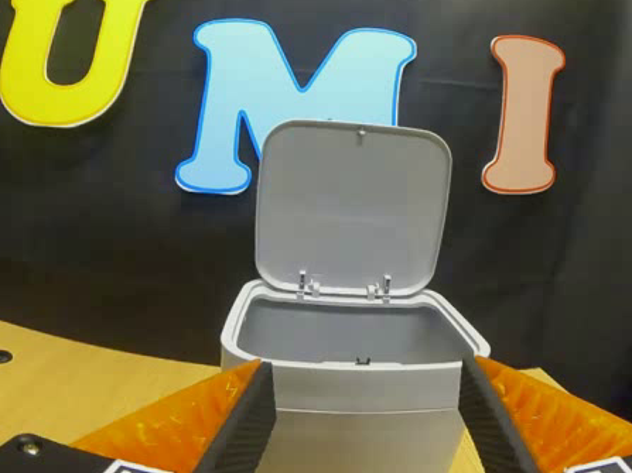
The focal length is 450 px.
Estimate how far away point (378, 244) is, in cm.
44.2
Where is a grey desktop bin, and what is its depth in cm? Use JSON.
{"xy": [365, 340], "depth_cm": 45.0}
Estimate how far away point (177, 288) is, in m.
0.637
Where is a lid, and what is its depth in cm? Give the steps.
Position in the image: (352, 182)
Opposite edges: (256, 202), (445, 215)
Apparent span = √((445 − 256)² + (215 − 202)²) = 189 px
True span ≈ 18.6 cm
Distance from the camera = focal length × true span / apparent span = 450 × 18.6 / 189 = 44.3 cm
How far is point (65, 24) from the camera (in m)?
0.578
